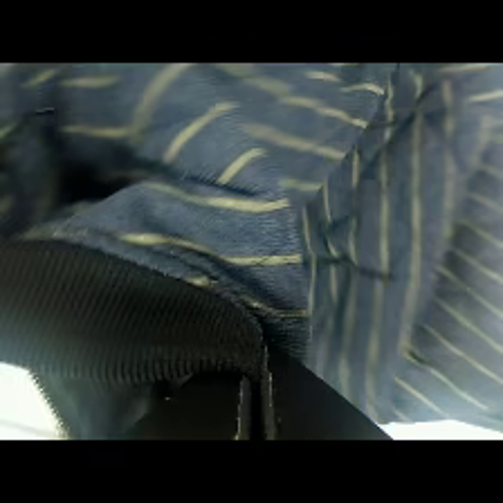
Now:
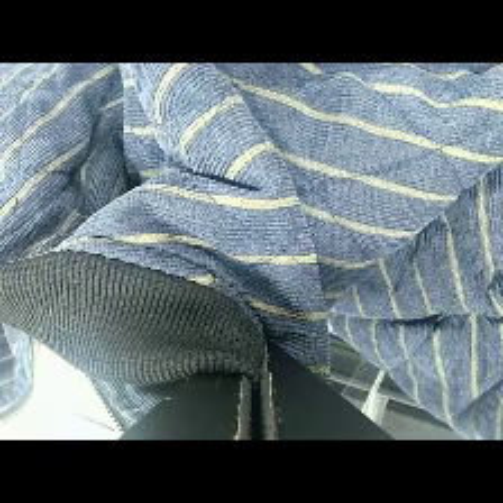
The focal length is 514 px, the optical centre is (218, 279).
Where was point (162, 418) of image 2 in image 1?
on the gripper
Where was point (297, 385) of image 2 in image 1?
on the gripper
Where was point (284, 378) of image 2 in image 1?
on the gripper
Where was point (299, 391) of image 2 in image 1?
on the gripper
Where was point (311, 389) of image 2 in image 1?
on the gripper
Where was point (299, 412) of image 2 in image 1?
on the gripper
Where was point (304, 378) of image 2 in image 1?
on the gripper
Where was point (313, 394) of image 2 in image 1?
on the gripper
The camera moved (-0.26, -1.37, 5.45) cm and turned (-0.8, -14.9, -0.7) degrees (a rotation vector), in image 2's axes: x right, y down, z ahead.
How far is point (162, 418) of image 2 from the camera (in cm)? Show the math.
In image 1: it moves with the camera, so can't triangulate
Depth ≈ 10.8 cm
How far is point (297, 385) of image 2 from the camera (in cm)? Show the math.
In image 1: it moves with the camera, so can't triangulate
Depth ≈ 12.9 cm
